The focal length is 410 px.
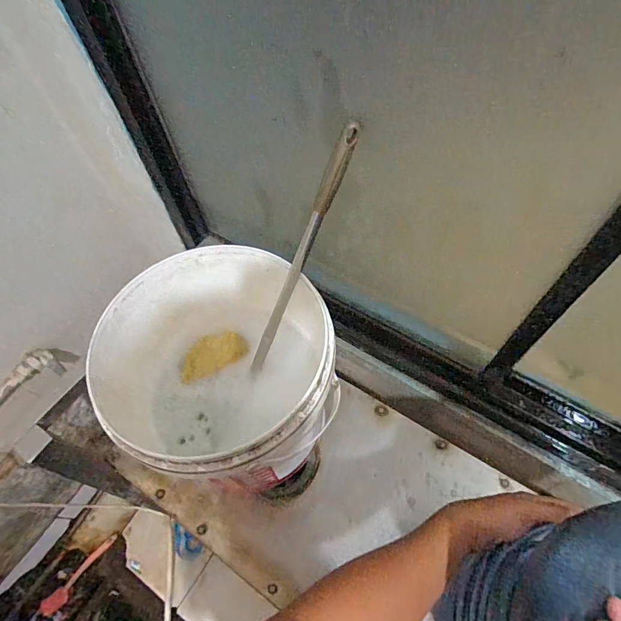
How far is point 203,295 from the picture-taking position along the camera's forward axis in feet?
2.105

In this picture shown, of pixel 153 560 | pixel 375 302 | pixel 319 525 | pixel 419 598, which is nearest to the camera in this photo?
pixel 419 598

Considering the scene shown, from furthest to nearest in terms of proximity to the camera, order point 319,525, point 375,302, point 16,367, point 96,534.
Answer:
point 96,534
point 16,367
point 375,302
point 319,525

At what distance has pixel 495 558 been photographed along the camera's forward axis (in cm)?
45.3

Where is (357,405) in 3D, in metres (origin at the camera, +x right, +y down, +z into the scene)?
(0.087, 0.178, 0.762)

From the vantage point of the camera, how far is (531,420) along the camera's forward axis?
707 millimetres

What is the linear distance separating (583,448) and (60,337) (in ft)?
4.007

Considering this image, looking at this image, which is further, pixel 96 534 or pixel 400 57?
pixel 96 534

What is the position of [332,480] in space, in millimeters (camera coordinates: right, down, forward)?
(38, 292, 699)

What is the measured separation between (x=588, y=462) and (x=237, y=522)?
587 mm

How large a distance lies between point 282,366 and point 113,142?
0.770m

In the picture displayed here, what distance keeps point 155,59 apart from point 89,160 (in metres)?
0.480

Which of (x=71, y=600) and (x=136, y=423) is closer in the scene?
(x=136, y=423)

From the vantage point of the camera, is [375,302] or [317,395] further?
[375,302]

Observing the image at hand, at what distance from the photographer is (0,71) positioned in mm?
741

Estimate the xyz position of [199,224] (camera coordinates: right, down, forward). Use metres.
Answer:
(-0.241, -0.186, 0.876)

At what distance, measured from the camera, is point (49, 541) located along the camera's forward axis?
1.230 m

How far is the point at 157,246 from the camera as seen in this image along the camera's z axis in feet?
4.192

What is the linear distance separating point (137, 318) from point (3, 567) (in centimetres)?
106.5

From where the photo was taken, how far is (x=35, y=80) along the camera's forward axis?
0.803 metres

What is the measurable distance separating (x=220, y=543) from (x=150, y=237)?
908 mm

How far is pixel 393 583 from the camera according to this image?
389 mm

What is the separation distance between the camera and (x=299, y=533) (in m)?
0.667
